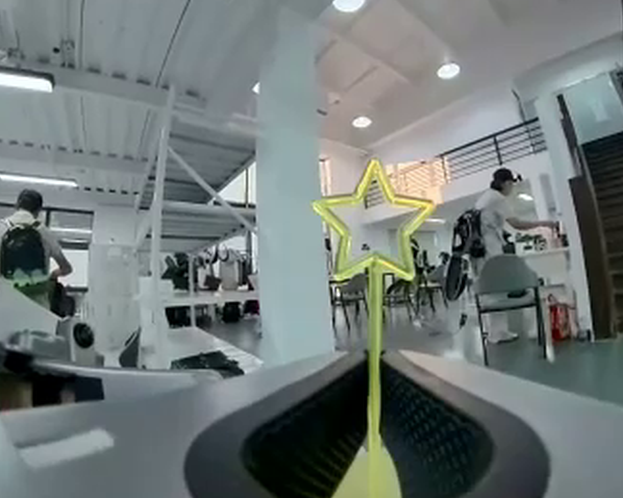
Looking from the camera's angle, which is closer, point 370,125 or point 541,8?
point 541,8

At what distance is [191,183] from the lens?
7.045 feet

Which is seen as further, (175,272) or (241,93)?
(175,272)

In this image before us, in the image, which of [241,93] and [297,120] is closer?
[297,120]

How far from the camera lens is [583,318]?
1.568 m

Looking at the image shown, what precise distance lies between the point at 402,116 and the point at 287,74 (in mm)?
7210

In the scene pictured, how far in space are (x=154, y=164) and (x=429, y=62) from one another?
727.6cm

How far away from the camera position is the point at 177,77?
2.302 m

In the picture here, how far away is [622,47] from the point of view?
298.8cm

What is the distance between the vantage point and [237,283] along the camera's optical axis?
644.5 centimetres

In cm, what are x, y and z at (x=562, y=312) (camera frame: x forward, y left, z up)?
(176.2, -193.4, -58.1)

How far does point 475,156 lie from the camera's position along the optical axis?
19.245 ft

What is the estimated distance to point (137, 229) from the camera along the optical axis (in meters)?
2.857

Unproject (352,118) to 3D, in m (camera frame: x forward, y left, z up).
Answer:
(8.352, -1.177, 4.048)

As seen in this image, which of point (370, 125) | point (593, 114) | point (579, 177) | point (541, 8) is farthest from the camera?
point (370, 125)

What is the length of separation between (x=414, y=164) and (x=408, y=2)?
4.088 meters

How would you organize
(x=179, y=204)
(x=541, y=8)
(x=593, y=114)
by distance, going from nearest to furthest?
(x=179, y=204) < (x=541, y=8) < (x=593, y=114)

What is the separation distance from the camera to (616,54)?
3.234 meters

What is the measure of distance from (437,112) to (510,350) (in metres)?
6.745

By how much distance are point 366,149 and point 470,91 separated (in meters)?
3.797

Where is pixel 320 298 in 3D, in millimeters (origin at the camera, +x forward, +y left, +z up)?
(1312, -35, -224)

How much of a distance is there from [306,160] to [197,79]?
1.802 meters

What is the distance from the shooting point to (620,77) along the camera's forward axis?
294.4 centimetres
